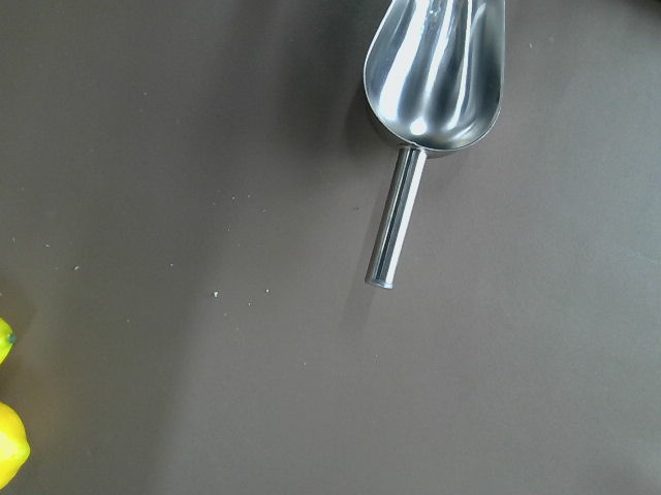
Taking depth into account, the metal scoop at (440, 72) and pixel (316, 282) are 6.8 inches apart.
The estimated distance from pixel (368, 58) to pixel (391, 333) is 7.7 inches.
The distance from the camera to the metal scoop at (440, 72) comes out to 13.2 inches.
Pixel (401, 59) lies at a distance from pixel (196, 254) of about 7.8 inches.
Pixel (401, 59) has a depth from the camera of 12.9 inches.
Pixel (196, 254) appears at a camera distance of 13.5 inches.
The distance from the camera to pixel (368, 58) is 12.3 inches.
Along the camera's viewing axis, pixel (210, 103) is 13.4 inches out.
